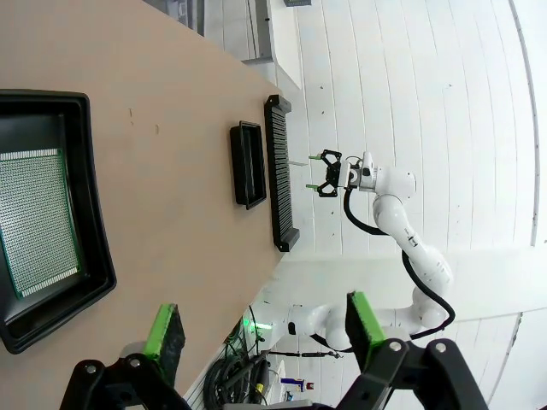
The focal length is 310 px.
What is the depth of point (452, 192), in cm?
184.7
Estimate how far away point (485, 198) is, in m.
1.794
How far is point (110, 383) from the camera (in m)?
0.084
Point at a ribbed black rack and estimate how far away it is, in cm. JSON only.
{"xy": [276, 107], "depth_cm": 89.0}
